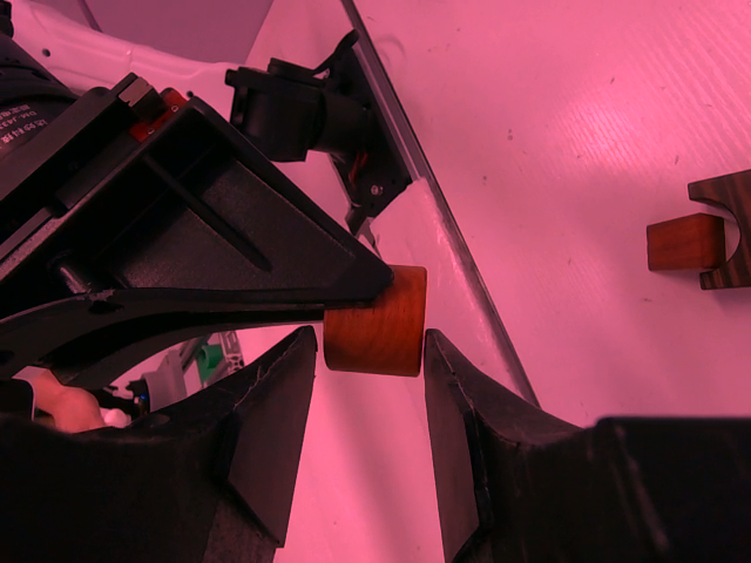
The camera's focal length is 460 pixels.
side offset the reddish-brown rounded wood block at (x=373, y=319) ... Right 0.2 centimetres
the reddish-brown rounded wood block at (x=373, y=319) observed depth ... 13.9 centimetres
